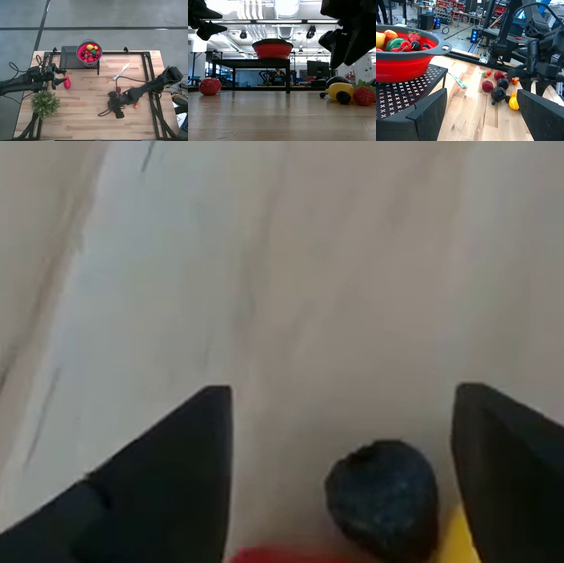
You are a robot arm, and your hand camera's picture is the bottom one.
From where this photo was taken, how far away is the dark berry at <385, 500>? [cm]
15.0 cm.
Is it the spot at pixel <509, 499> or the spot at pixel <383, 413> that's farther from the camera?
The spot at pixel <383, 413>.
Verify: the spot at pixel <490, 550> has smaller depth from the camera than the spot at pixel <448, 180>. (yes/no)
Yes.
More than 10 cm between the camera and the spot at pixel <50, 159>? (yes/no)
Yes.
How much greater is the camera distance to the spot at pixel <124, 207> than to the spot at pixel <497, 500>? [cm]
9.0 cm.
